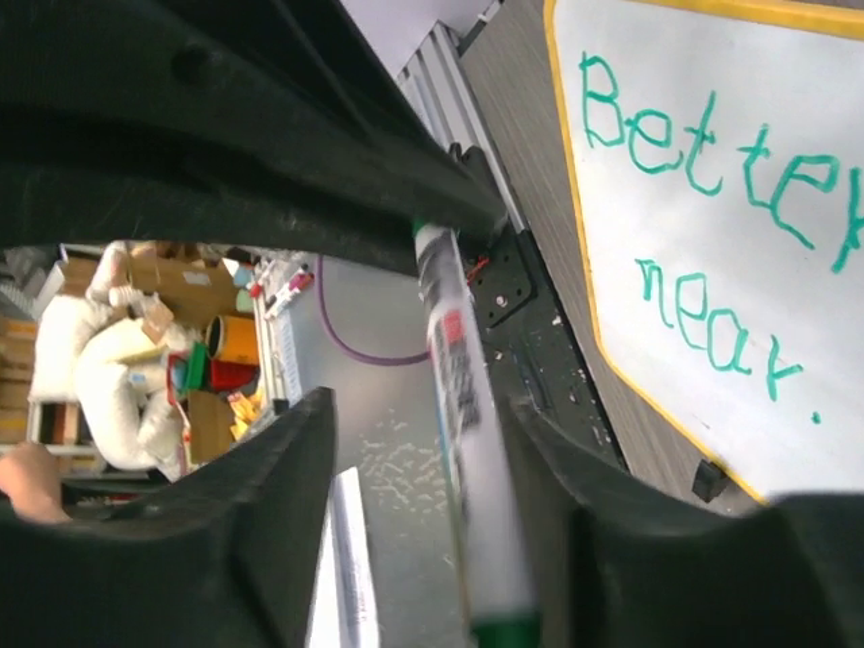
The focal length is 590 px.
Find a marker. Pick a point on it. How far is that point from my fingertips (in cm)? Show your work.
Where the fingertips would meet: at (415, 402), depth: about 14.9 cm
Marker: at (496, 581), depth: about 8.7 cm
Ahead = object depth - fingertip depth = 8.7 - 14.9 = -6.2 cm
Right of the fingertips: about 1.3 cm
Down from the fingertips: about 1.9 cm
Straight-line distance = sqrt(ahead^2 + right^2 + down^2) = sqrt((-6.2)^2 + 1.3^2 + 1.9^2) = 6.6 cm
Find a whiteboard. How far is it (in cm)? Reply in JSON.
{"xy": [786, 154], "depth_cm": 20.4}
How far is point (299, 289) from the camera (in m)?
0.933
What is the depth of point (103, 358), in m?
3.148
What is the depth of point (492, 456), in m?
0.099
